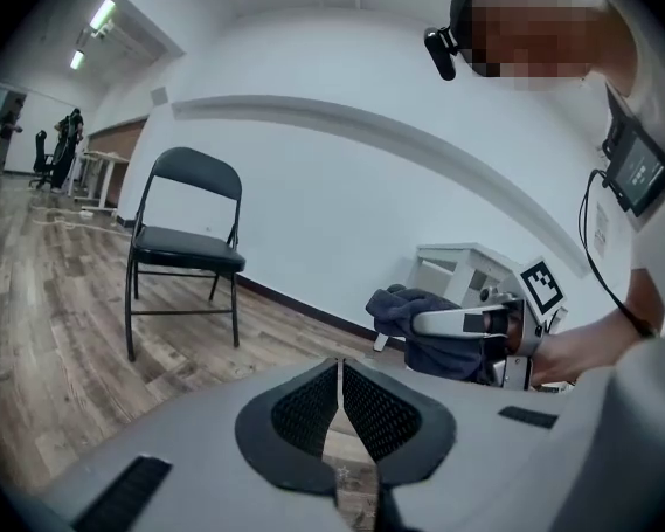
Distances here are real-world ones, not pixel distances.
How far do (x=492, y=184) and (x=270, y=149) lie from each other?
5.817 ft

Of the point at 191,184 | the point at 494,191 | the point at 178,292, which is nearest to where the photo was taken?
the point at 191,184

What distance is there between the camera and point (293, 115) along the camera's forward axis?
1203mm

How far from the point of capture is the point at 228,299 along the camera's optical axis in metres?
1.098

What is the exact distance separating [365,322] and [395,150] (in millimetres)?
1300

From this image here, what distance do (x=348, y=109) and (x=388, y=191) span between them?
66.8cm

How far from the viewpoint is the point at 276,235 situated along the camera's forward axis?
130.7cm

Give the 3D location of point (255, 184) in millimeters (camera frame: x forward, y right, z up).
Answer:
(1293, -617, 654)

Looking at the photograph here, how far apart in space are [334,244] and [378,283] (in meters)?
0.414

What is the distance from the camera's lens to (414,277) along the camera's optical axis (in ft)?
3.583

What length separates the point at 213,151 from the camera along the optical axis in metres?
1.323

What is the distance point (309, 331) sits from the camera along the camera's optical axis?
3.615 ft

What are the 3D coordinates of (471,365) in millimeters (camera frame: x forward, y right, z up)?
(145, 151, -108)

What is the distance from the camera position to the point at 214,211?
4.471ft

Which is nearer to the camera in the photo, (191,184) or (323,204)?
(191,184)

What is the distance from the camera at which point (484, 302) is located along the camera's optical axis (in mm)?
189

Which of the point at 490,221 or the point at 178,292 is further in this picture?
the point at 490,221

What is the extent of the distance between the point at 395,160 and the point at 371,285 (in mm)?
932

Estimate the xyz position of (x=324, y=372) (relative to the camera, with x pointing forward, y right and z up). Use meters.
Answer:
(0.090, -0.005, -0.060)

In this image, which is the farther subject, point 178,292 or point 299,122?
point 299,122

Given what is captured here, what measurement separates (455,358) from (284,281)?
4.195 ft

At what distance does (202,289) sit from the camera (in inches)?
42.41

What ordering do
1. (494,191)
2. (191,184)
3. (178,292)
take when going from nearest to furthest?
(191,184)
(178,292)
(494,191)
